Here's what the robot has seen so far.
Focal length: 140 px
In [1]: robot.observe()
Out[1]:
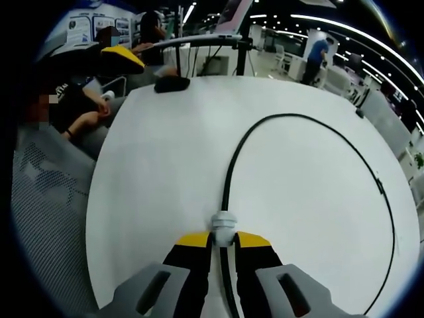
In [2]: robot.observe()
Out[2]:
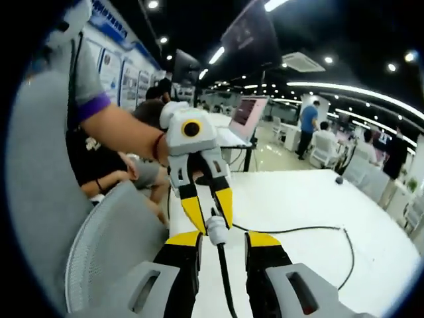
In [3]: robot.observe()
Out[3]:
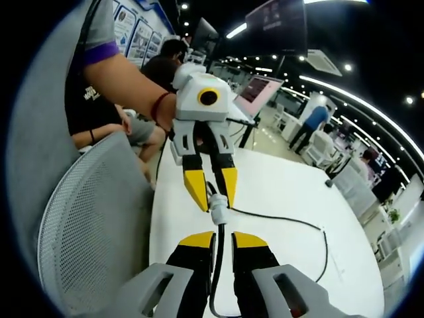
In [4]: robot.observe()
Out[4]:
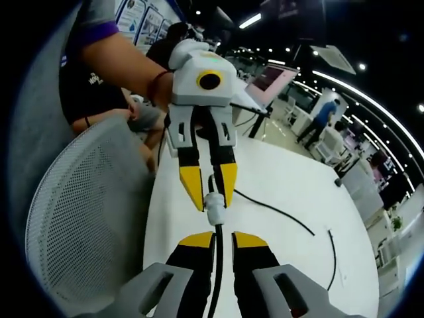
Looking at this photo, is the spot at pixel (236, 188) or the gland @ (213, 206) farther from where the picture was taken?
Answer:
Farther: the spot at pixel (236, 188)
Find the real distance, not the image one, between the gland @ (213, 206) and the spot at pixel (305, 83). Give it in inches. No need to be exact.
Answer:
~265 inches
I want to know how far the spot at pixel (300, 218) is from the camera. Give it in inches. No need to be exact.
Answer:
The camera is 15 inches from the spot at pixel (300, 218).
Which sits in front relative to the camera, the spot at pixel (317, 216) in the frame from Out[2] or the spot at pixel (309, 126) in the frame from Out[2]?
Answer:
The spot at pixel (317, 216) in the frame from Out[2] is nearer the lens.
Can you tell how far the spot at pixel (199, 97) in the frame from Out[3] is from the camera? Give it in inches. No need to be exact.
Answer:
Somewhere near 6 inches.
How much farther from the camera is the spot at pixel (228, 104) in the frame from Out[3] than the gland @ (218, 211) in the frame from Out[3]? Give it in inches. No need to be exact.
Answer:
Around 2 inches deeper.
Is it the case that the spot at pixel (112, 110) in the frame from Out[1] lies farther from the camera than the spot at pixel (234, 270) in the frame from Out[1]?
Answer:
yes
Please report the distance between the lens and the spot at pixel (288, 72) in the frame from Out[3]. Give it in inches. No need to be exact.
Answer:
166 inches, roughly.
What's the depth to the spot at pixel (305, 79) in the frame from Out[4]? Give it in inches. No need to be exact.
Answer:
Somewhere near 168 inches.
